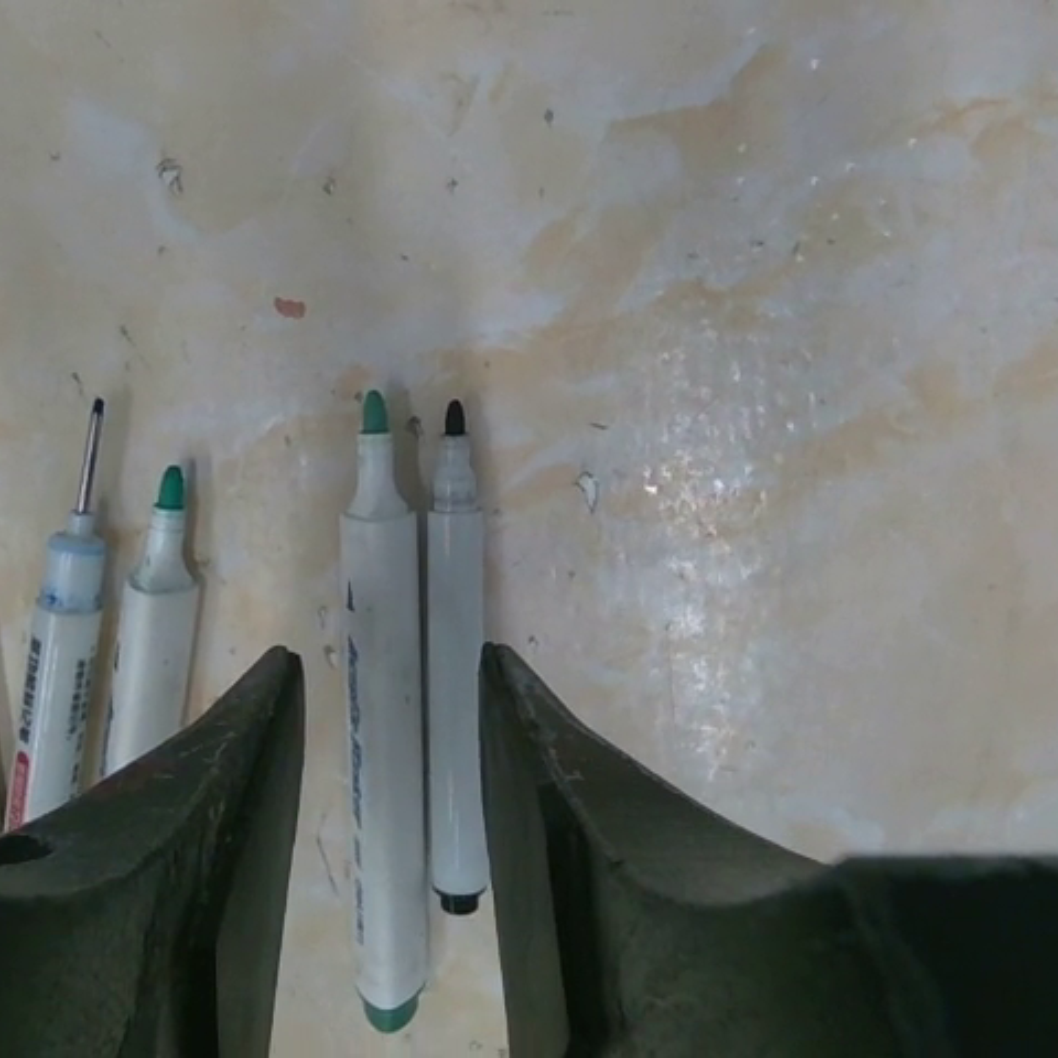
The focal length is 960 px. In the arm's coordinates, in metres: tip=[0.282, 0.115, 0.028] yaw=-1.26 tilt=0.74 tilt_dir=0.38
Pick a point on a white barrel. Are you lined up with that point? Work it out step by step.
White barrel: at (380, 523)
Spot straight below the gripper: (396, 652)
Error right in the image ~ -0.003 m
Error up in the image ~ 0.021 m
Image right, in the arm's axes = (cos(yaw), sin(yaw)) = (cos(-1.26), sin(-1.26)) = (0.306, -0.952)
Image up, in the arm's axes = (-sin(yaw), cos(yaw)) = (0.952, 0.306)
Move = error right * image right + error up * image up = -0.003 * (0.306, -0.952) + 0.021 * (0.952, 0.306) = (0.019, 0.009) m
Goal = tip + move = (0.282, 0.115) + (0.019, 0.009) = (0.301, 0.124) m
Length of the move = sqrt(0.019**2 + 0.009**2) = 0.021 m
Lined up (within 0.02 m)? 0.021 >= 0.02, so no
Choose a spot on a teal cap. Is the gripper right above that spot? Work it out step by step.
Teal cap: at (173, 472)
Spot straight below the gripper: (396, 652)
Error right in the image ~ -0.038 m
Error up in the image ~ 0.029 m
Image right, in the arm's axes = (cos(yaw), sin(yaw)) = (cos(-1.26), sin(-1.26)) = (0.306, -0.952)
Image up, in the arm's axes = (-sin(yaw), cos(yaw)) = (0.952, 0.306)
Move = error right * image right + error up * image up = -0.038 * (0.306, -0.952) + 0.029 * (0.952, 0.306) = (0.016, 0.045) m
Goal = tip + move = (0.282, 0.115) + (0.016, 0.045) = (0.298, 0.160) m
Length of the move = sqrt(0.016**2 + 0.045**2) = 0.048 m
Lined up (within 0.02 m)? 0.048 >= 0.02, so no
